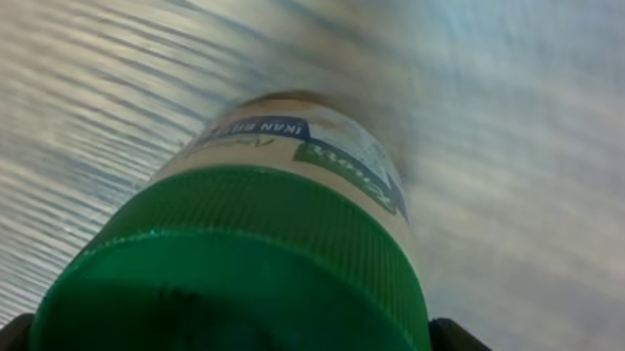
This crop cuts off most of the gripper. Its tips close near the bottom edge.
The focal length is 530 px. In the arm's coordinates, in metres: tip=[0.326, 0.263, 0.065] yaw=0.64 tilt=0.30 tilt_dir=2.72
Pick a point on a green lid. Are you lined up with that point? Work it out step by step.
Green lid: pixel (230, 325)
Spot straight below the gripper: (248, 345)
Error right in the picture ~ 0.001 m
Error up in the picture ~ 0.017 m
Picture right, in the arm's axes = (cos(yaw), sin(yaw)) = (cos(0.64), sin(0.64)) = (0.802, 0.597)
Picture up, in the arm's axes = (-sin(yaw), cos(yaw)) = (-0.597, 0.802)
Move = error right * picture right + error up * picture up = 0.001 * (0.802, 0.597) + 0.017 * (-0.597, 0.802) = (-0.009, 0.014) m
New position = tip + move = (0.326, 0.263) + (-0.009, 0.014) = (0.317, 0.277) m
Length of the move = sqrt((-0.009)**2 + 0.014**2) = 0.017 m
Lined up (within 0.02 m)? 0.017 < 0.02, so yes
